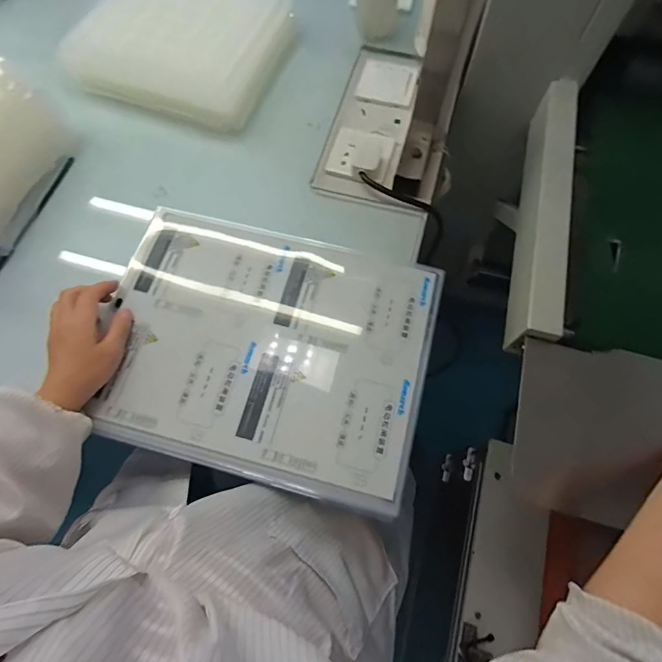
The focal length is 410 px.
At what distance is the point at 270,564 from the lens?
35.7cm

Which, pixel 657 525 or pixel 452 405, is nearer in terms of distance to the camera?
pixel 657 525

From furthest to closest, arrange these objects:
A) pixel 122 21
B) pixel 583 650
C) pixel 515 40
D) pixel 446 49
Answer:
pixel 515 40 → pixel 122 21 → pixel 446 49 → pixel 583 650

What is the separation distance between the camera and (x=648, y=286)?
1.841 feet

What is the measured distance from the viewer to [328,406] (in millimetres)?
458

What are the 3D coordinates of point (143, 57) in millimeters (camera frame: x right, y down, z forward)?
(-280, -410, 615)

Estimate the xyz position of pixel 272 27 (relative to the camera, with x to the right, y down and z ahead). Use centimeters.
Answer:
(-8.6, -44.6, 60.4)

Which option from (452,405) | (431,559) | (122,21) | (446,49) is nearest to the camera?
(446,49)

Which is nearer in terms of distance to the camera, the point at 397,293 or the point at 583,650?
the point at 583,650

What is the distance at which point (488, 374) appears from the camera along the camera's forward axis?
3.179ft

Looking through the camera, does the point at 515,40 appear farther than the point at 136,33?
Yes

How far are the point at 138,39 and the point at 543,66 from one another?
0.684 meters

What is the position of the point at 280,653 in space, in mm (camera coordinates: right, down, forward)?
(-28, 179, 228)

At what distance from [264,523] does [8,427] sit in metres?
0.258

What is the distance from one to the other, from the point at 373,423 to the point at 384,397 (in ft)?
0.100

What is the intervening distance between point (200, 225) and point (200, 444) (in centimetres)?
28.0

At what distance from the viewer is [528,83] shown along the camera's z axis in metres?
0.764

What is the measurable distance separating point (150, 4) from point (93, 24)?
0.094 meters

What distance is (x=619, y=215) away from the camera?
58.9cm

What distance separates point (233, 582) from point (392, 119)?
634 mm

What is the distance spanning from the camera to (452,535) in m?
0.894

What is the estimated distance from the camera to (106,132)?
0.625m

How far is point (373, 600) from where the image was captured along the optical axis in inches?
17.47
